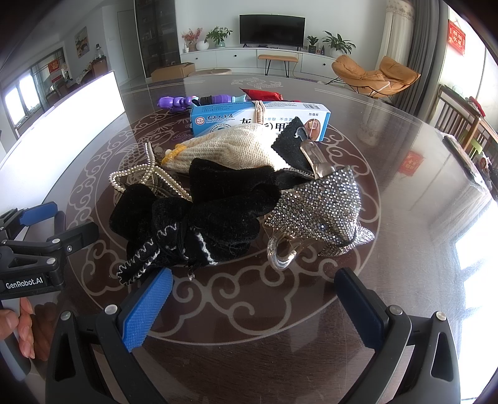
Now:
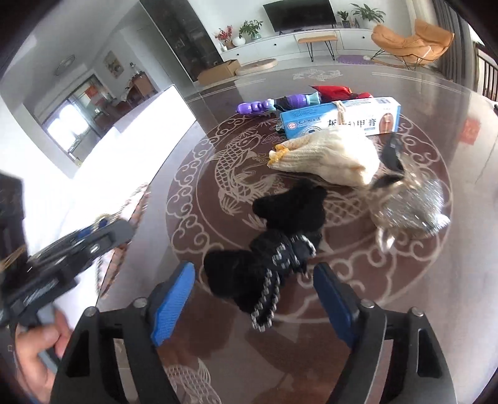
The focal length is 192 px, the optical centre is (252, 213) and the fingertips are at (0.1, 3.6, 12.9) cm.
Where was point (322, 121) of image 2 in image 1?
[235, 119]
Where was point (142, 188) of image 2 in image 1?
[56, 175]
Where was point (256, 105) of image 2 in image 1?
[178, 100]
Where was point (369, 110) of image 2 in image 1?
[293, 113]
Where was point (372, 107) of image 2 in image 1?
[297, 111]
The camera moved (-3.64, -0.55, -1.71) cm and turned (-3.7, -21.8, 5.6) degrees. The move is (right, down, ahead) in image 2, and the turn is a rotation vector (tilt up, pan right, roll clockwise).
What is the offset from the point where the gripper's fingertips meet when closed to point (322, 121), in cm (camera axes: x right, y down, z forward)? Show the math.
Same point in image 1: (235, 119)
Lens distortion: too large to triangulate
Depth by eye ≈ 17.2 cm
Right of the camera ≈ 7.3 cm
Down from the camera ≈ -9.5 cm
Offset = (right, down, depth) − fingertips = (7.3, -9.5, 17.2) − (0.1, 3.6, 12.9) = (7.2, -13.1, 4.3) cm
Between the fingers? no
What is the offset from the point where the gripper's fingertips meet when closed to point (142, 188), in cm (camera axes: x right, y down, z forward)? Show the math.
Same point in image 1: (56, 175)
Lens distortion: too large to triangulate
Depth by eye ≈ 29.2 cm
Right of the camera ≈ -19.0 cm
Down from the camera ≈ -4.3 cm
Offset = (right, down, depth) − fingertips = (-19.0, -4.3, 29.2) − (0.1, 3.6, 12.9) = (-19.1, -7.9, 16.3) cm
Between the fingers? no
